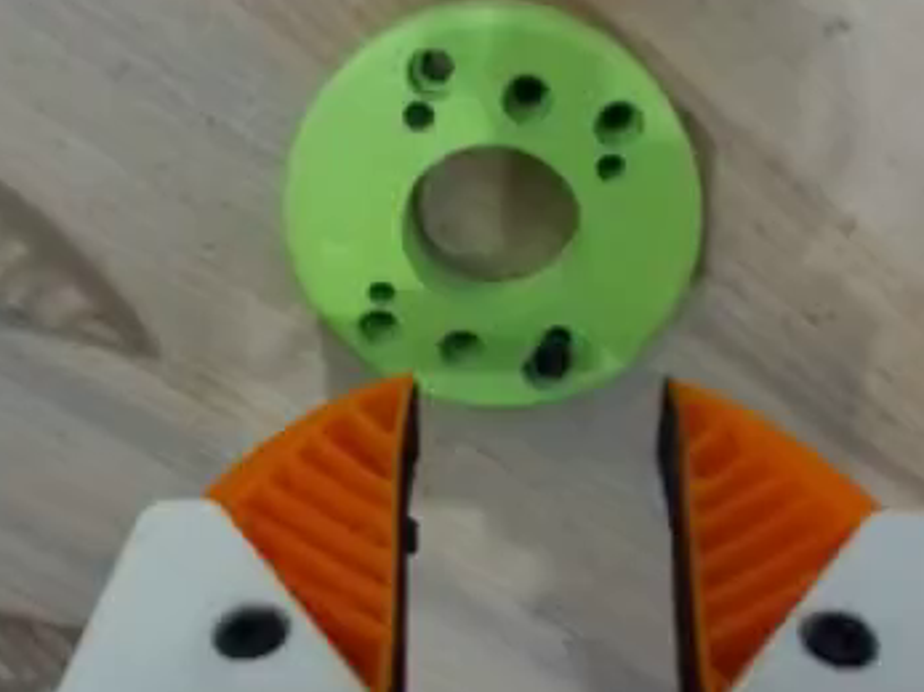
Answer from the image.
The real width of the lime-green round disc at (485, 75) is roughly 0.090 m.
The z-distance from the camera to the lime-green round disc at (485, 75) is 0.195 m.
